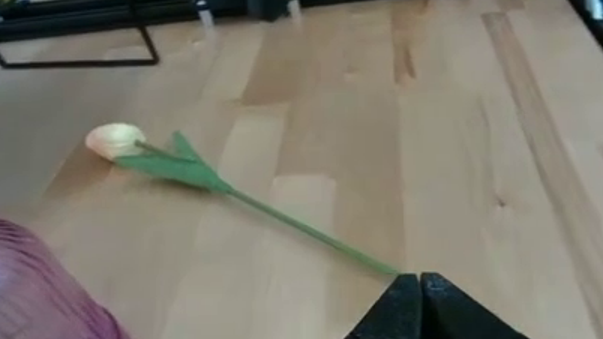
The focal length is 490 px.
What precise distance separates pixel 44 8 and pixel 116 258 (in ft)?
1.66

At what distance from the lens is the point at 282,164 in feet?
1.25

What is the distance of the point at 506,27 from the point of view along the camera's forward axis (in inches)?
18.91

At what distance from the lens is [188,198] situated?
37.0 centimetres

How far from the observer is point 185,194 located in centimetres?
37.4

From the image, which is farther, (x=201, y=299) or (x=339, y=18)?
(x=339, y=18)

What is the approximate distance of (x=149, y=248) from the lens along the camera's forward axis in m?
0.34

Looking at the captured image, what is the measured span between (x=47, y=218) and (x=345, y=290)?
24.3 centimetres

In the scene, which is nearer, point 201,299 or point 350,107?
point 201,299

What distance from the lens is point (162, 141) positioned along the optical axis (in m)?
0.44

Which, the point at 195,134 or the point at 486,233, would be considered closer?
the point at 486,233

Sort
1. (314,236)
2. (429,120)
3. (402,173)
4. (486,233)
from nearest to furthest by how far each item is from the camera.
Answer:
(486,233) < (314,236) < (402,173) < (429,120)

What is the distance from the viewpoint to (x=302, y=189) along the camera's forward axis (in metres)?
0.35

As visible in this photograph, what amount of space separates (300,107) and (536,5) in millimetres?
289

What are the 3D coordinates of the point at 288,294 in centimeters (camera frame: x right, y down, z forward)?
(-0.7, 7.4, 28.3)

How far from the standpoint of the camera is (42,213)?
1.277 feet

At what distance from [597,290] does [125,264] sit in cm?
28.9

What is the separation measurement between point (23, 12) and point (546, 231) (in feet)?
2.31

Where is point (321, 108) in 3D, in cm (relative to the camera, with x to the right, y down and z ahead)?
(1.9, -5.2, 42.8)

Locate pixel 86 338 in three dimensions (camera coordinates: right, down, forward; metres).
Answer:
(-0.107, 0.085, 0.250)

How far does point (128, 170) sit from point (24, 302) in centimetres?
19.7

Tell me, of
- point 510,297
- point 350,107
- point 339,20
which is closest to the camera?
point 510,297

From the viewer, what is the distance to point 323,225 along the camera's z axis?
32.0 cm
